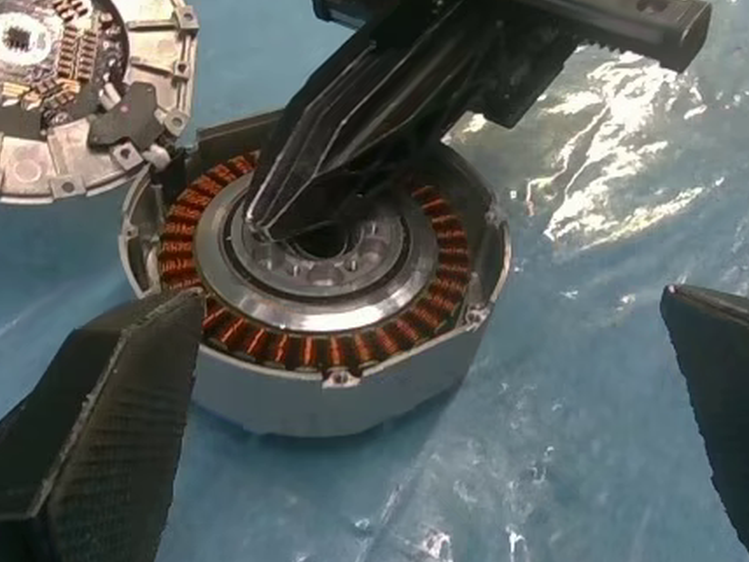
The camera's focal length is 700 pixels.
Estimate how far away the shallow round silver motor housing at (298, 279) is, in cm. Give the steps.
Physical size: about 8.4 cm
Opposite edges: (122, 247), (487, 315)
Apparent size = sqrt((487 - 122)^2 + (315 - 247)^2) = 371 px
Depth = focal length * physical size / apparent size = 700 * 8.4 / 371 = 15.8 cm
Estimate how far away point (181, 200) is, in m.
0.178
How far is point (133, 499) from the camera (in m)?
0.077
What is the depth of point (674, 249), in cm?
22.0
